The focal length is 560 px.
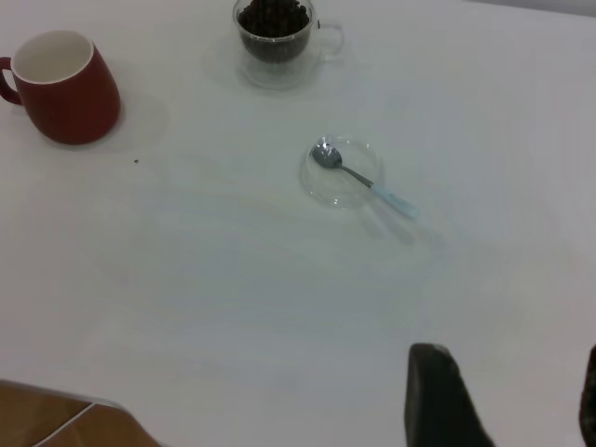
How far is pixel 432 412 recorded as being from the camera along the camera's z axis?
9.6 centimetres

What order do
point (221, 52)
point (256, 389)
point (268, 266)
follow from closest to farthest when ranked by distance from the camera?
point (256, 389), point (268, 266), point (221, 52)

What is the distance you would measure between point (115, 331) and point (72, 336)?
36mm

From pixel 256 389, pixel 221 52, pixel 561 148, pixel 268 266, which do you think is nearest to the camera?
pixel 256 389

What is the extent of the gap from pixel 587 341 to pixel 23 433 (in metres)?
1.063

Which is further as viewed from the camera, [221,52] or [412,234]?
[221,52]

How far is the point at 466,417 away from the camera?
95 mm

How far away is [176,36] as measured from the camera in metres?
0.676

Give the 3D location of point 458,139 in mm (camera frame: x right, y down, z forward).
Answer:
(172, -94, 594)

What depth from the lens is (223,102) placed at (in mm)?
623

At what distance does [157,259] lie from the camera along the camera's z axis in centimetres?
52.2

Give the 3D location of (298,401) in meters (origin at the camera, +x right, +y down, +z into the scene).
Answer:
(0.004, 0.138, 0.455)

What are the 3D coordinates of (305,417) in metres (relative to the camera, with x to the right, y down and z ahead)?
(0.010, 0.149, 0.449)

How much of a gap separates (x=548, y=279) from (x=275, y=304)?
24.4 centimetres

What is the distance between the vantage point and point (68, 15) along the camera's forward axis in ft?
2.286

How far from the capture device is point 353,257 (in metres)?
0.523

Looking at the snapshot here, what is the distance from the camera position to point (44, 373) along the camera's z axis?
1.536 feet

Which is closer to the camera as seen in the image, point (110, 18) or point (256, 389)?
point (256, 389)

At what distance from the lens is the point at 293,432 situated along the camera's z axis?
443mm

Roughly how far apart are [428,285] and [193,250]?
0.712ft

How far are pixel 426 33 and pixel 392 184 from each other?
0.227 meters

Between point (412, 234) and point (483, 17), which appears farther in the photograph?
point (483, 17)

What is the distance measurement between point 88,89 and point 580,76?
52.7 centimetres
